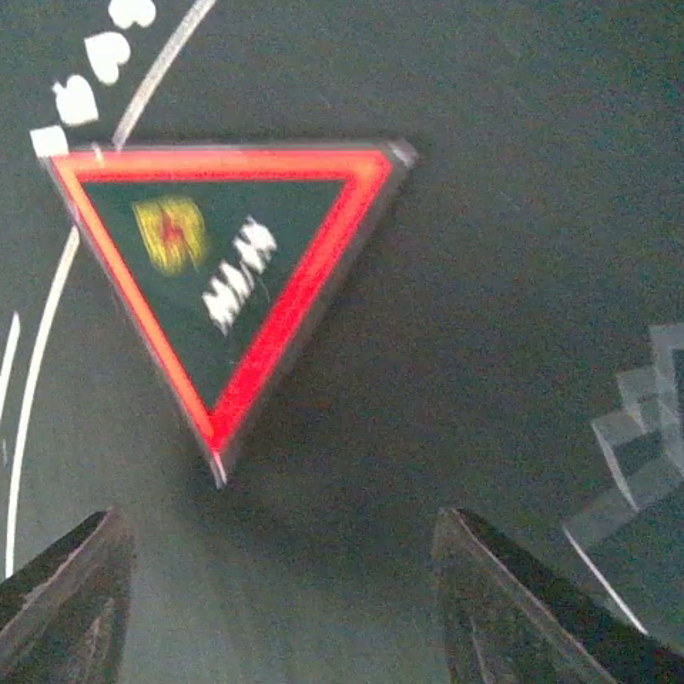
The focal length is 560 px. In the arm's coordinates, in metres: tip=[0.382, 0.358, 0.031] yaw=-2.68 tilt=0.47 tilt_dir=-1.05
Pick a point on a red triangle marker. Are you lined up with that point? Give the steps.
Red triangle marker: at (224, 245)
Going straight down, the gripper lands at: (285, 513)
Gap right in the image: about -0.010 m
Gap up in the image: about 0.051 m
Image right, in the arm's axes = (cos(yaw), sin(yaw)) = (cos(-2.68), sin(-2.68)) = (-0.895, -0.445)
Image up, in the arm's axes = (-sin(yaw), cos(yaw)) = (0.445, -0.895)
Move = gap right * image right + gap up * image up = -0.010 * (-0.895, -0.445) + 0.051 * (0.445, -0.895) = (0.032, -0.041) m
New position = tip + move = (0.382, 0.358) + (0.032, -0.041) = (0.414, 0.317) m
Distance to move = sqrt(0.032^2 + (-0.041)^2) = 0.052 m
Lined up (within 0.02 m)? 0.052 >= 0.02, so no
